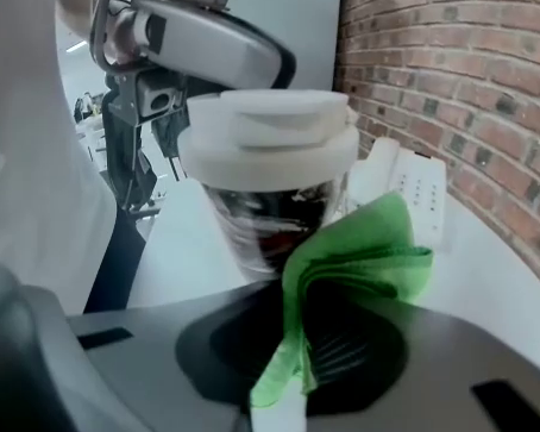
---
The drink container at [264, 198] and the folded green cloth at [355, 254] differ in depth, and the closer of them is the drink container.
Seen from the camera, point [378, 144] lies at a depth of 29.0 cm.
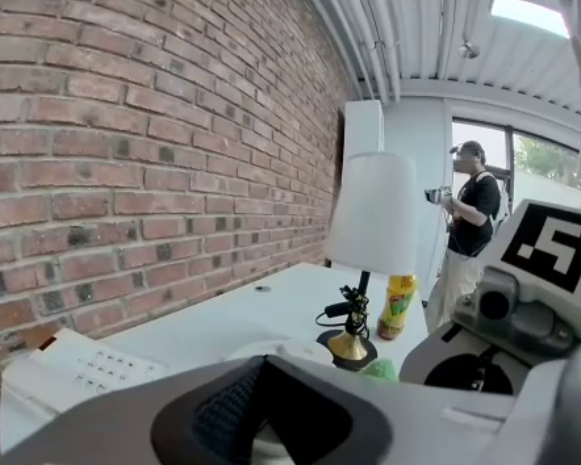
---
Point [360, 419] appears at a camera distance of 4.2 cm.
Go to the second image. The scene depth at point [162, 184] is 40.8 cm.
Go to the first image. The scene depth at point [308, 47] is 47.5 cm.
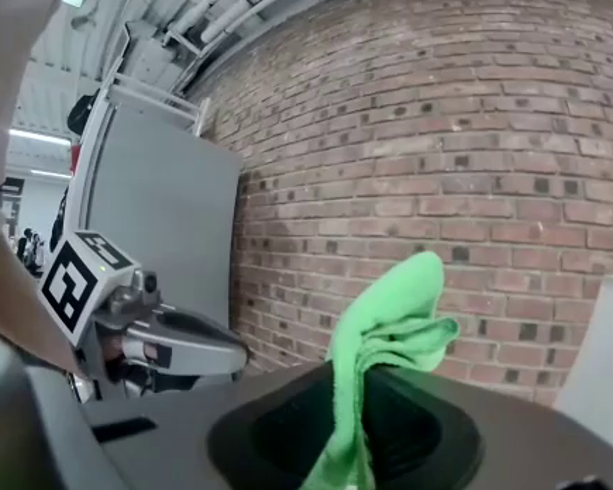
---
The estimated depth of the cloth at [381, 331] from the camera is 9.2 cm.
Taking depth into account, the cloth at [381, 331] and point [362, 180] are 57.1 cm apart.
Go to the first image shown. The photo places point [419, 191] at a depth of 23.7 cm.
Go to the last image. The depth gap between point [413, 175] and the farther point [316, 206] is 18.9 cm.
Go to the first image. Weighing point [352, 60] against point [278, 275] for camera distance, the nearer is point [278, 275].
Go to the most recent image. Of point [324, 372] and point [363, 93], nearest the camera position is point [324, 372].
